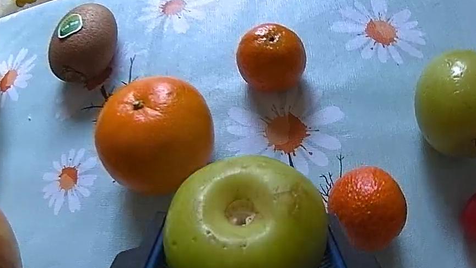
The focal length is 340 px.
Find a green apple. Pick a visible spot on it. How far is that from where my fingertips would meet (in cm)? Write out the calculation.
Where the fingertips would meet: at (245, 230), depth ≈ 12.9 cm
Green apple: at (246, 224), depth ≈ 8.8 cm
Forward = object depth - fingertip depth = 8.8 - 12.9 = -4.1 cm
Right of the fingertips ≈ 0.0 cm
Down from the fingertips ≈ -1.4 cm
Distance = √(forward² + right² + down²) = √((-4.1)² + 0.0² + (-1.4)²) = 4.3 cm
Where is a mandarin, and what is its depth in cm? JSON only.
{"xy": [154, 129], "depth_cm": 13.6}
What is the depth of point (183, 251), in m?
0.087
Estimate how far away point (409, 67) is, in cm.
18.4
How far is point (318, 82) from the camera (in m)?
0.187
